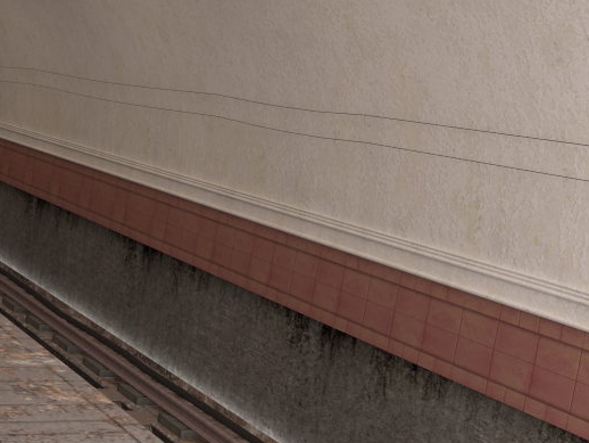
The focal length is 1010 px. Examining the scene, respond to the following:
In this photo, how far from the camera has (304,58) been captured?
29.8ft

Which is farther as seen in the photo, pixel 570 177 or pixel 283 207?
pixel 283 207

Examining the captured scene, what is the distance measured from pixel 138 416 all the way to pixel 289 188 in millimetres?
2495

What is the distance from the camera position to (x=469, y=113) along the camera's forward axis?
736 centimetres

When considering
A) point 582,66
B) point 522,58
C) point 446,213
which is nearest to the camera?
point 582,66

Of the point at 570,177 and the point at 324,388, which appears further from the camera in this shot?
the point at 324,388

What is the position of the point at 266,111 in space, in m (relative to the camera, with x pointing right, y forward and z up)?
(-0.27, 9.98, 1.08)

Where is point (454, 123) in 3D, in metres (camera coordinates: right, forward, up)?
(1.21, 7.54, 0.74)

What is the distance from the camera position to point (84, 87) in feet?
46.4

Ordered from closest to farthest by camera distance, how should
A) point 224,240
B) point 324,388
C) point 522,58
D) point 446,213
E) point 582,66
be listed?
point 582,66 → point 522,58 → point 446,213 → point 324,388 → point 224,240

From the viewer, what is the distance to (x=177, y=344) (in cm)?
1155

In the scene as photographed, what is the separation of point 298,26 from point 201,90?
95.9 inches

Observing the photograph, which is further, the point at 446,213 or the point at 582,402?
the point at 446,213

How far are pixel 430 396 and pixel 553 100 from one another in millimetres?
2624

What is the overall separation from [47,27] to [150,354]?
533 cm

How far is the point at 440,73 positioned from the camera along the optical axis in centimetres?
749

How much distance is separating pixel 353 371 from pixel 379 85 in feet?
8.12

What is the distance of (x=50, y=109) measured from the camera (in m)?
15.5

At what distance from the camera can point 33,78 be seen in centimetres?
1598

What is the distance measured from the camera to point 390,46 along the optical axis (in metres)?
7.89

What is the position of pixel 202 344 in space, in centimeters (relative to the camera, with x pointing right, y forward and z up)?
(-98, 1107, -132)

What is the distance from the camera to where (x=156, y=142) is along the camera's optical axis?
40.3ft

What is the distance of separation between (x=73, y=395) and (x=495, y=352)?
9.52 feet
